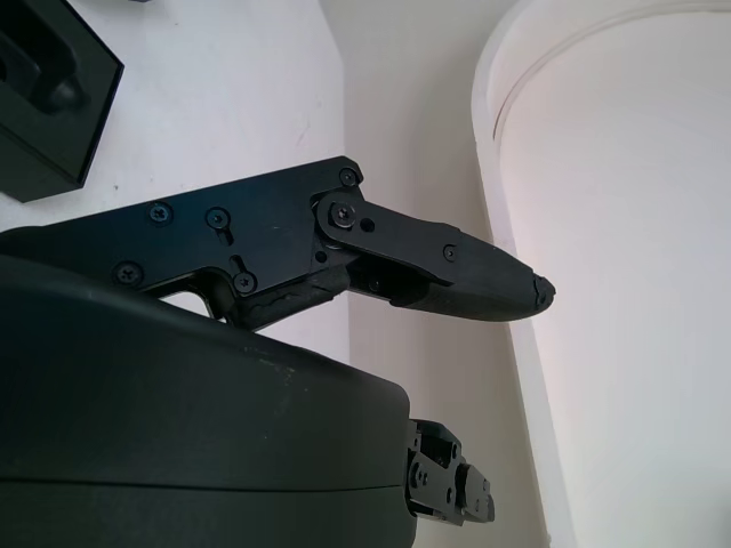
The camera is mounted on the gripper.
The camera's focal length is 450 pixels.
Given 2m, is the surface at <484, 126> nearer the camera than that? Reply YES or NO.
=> YES
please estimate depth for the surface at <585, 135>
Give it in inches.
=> 39.0in
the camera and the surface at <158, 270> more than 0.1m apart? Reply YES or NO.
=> NO
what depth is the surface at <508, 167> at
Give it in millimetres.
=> 1036mm
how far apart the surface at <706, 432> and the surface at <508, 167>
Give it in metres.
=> 0.637m
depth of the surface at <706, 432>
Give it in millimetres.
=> 705mm
